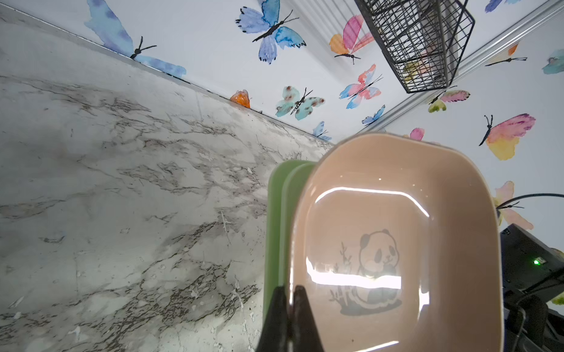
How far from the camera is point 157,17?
29.3cm

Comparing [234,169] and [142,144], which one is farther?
[234,169]

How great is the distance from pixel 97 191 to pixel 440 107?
2.864 ft

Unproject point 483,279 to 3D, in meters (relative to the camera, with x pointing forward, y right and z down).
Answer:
(0.142, 0.142, 0.068)

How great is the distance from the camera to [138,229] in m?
0.216

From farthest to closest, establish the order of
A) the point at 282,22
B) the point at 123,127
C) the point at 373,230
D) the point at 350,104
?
the point at 350,104, the point at 282,22, the point at 123,127, the point at 373,230

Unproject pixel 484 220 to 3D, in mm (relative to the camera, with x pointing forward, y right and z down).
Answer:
(139, 139, 28)

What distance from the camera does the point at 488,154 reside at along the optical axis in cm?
58.9

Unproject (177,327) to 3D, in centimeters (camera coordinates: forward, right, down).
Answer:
(20.4, -10.4, 14.1)

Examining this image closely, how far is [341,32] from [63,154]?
0.465 meters

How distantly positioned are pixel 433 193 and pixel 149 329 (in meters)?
0.266

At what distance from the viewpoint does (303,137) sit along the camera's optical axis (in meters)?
0.607

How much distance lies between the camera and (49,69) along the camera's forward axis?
22.3cm

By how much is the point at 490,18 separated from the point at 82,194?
845 millimetres

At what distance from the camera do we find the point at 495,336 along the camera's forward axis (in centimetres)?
13.4

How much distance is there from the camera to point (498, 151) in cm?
57.6

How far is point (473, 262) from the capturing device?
0.146 metres

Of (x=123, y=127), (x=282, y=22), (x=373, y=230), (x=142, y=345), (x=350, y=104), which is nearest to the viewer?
(x=373, y=230)

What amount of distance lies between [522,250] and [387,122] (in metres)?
0.611

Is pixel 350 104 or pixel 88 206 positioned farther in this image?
pixel 350 104

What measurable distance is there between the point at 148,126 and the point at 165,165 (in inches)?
2.20

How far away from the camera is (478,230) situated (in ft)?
0.468

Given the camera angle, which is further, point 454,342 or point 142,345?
point 142,345
